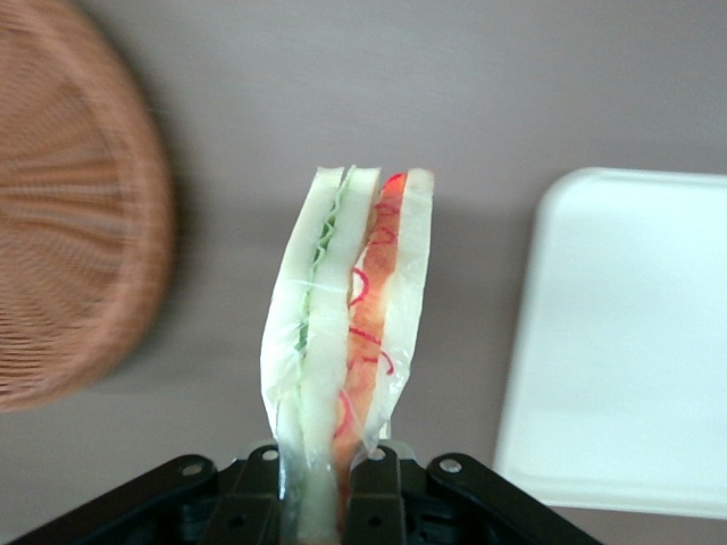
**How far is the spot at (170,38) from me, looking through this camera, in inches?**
The depth of the spot at (170,38) is 10.8 inches.

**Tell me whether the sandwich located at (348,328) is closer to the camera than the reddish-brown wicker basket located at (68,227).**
yes

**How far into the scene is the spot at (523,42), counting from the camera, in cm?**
The depth of the spot at (523,42) is 26.8 centimeters.

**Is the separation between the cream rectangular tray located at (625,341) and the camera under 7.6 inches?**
no

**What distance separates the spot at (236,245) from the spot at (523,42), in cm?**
The estimated distance from the spot at (523,42) to the spot at (236,245) is 22.8 centimeters.

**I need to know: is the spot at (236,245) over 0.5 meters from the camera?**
no

